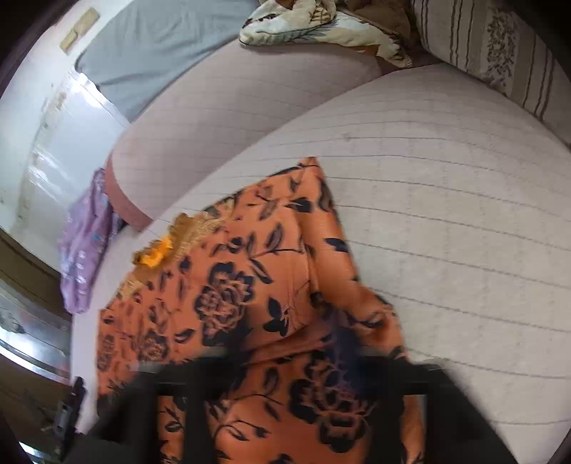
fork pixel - not visible
orange floral garment (x, y) - <250, 303>
line length the spot at <346, 286> to the quilted sofa seat at <446, 221> - 9.9 centimeters
